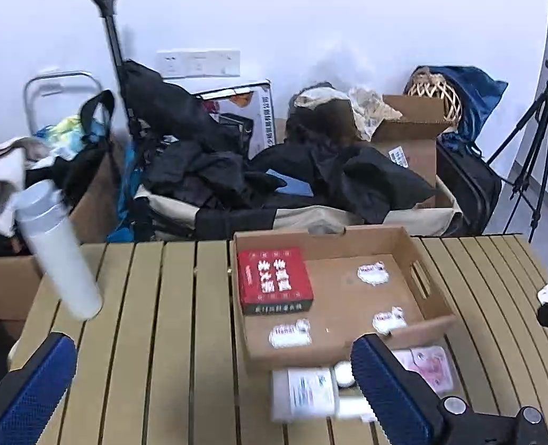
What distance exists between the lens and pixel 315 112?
0.862 metres

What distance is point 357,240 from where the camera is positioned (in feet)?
1.857

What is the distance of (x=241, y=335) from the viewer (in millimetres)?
440

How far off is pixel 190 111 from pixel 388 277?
23.12 inches

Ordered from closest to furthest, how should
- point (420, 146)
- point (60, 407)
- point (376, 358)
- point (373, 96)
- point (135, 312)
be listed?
point (376, 358) → point (60, 407) → point (135, 312) → point (420, 146) → point (373, 96)

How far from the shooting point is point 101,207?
742 millimetres

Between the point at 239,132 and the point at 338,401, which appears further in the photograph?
the point at 239,132

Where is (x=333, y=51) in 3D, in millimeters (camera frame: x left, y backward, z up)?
(-202, -900, 523)

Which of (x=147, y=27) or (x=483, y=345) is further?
(x=147, y=27)

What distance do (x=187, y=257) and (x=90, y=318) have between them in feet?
0.657

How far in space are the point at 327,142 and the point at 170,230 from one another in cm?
47.3

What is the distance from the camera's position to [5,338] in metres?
0.529

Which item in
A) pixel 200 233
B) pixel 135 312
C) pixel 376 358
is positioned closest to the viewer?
pixel 376 358

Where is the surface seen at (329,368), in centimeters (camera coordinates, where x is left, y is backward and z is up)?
(-7.7, -38.3, -18.2)

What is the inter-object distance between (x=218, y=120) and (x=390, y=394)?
90.9 cm

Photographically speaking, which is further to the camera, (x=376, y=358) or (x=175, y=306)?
(x=175, y=306)

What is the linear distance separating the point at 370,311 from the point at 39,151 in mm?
776

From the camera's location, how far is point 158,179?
25.12 inches

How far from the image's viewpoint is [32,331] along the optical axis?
38.9 centimetres

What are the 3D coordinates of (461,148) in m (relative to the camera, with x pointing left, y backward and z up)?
(-0.635, -0.941, 0.247)

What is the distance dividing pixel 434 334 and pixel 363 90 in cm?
71.7

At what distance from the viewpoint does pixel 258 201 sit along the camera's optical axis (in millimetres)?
725

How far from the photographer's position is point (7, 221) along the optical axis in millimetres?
495
